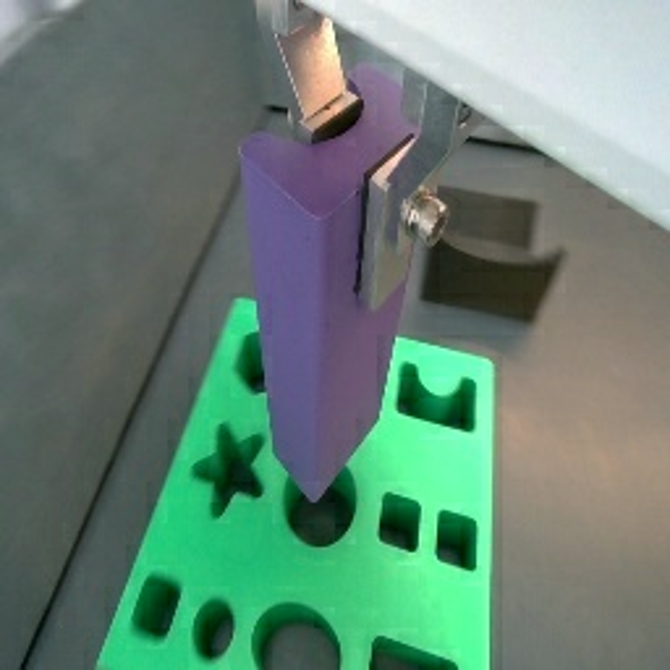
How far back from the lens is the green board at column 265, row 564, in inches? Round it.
Approx. 11 inches
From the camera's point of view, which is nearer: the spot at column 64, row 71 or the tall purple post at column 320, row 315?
The tall purple post at column 320, row 315
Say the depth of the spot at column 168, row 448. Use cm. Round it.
Approx. 36 centimetres
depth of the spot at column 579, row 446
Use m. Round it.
Approx. 0.36 metres
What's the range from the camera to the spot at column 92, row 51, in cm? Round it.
Approx. 37 centimetres
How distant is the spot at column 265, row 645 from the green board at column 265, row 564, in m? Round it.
Approx. 0.05 metres
